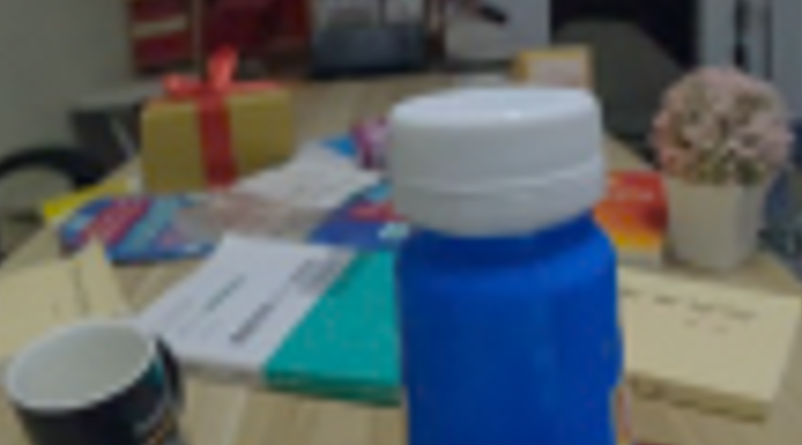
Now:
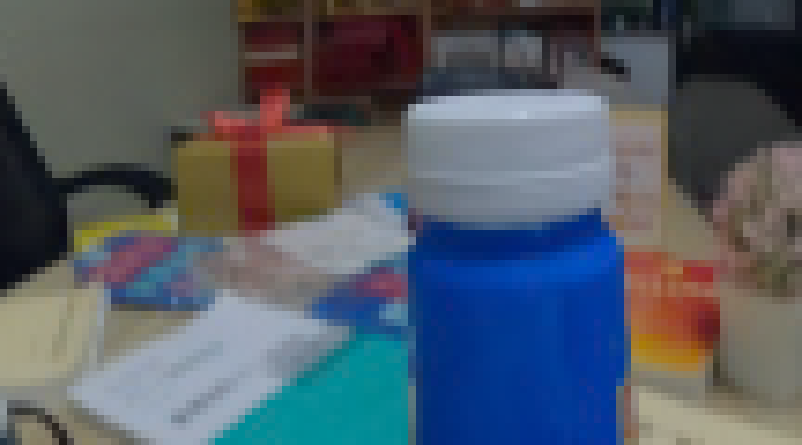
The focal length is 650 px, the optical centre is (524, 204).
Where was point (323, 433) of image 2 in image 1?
[374, 327]
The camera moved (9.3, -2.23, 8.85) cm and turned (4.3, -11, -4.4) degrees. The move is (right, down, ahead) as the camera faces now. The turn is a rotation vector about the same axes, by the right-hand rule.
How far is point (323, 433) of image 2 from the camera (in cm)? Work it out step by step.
Same point in image 1: (374, 327)
Lens distortion: too large to triangulate
Depth by eye ≈ 35.6 cm
